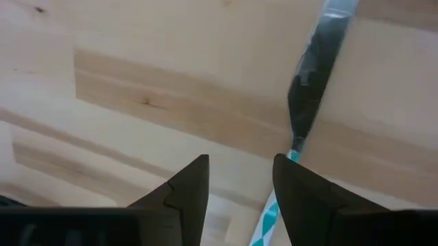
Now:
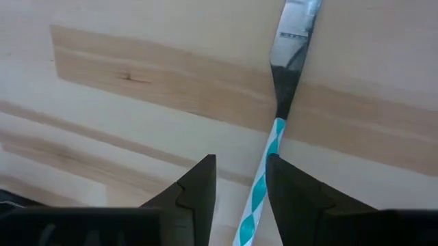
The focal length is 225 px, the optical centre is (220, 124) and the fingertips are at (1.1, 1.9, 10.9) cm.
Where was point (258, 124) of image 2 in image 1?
[271, 154]
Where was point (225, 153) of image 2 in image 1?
[237, 178]
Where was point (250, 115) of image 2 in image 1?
[265, 145]
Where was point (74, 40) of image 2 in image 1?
[96, 64]
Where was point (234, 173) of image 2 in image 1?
[244, 197]
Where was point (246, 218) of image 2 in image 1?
[256, 242]
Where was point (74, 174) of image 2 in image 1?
[81, 187]
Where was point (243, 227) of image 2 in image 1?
out of view
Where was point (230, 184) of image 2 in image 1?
[240, 208]
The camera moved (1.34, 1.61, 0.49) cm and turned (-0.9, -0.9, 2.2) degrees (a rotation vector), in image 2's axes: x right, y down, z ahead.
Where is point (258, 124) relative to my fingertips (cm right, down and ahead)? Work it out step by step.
Match in image 1: (271, 154)
Lens distortion: small
Without the rotation = (271, 154) rotated by (0.9, 0.9, -2.2) degrees = (276, 148)
Disparity in y = 148 − 124 = 24 px
Pixels from centre = 148 − 124 = 24 px
Depth = (focal length × move down − pixels from centre × move ahead) / disparity = (225 × 1.61 − 24 × 0.49) / 24 = (362.25 − 11.76) / 24 = 350.49 / 24 = 14.6 cm
Right of the camera = (x − centre x) × depth / focal length = (258 − 220) × 14.6 / 225 = 2.5 cm
Down from the camera = (y − centre y) × depth / focal length = (124 − 124) × 14.6 / 225 = 0.0 cm
From the fingertips = (right, down, depth) − fingertips = (2.5, 0.0, 14.6) − (1.1, 1.9, 10.9) = (1.4, -1.9, 3.7) cm
Between the fingers? no
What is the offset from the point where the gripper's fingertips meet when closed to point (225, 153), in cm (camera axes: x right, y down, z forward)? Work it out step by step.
Match in image 1: (237, 178)
Lens distortion: small
Without the rotation = (237, 178) rotated by (0.9, 0.9, -2.2) degrees = (242, 174)
Disparity in y = 174 − 153 = 21 px
Pixels from centre = 174 − 124 = 50 px
Depth = (focal length × move down − pixels from centre × move ahead) / disparity = (225 × 1.61 − 50 × 0.49) / 21 = (362.25 − 24.5) / 21 = 337.75 / 21 = 16.1 cm
Right of the camera = (x − centre x) × depth / focal length = (225 − 220) × 16.1 / 225 = 0.4 cm
Down from the camera = (y − centre y) × depth / focal length = (153 − 124) × 16.1 / 225 = 2.1 cm
From the fingertips = (right, down, depth) − fingertips = (0.4, 2.1, 16.1) − (1.1, 1.9, 10.9) = (-0.7, 0.2, 5.2) cm
Between the fingers? no
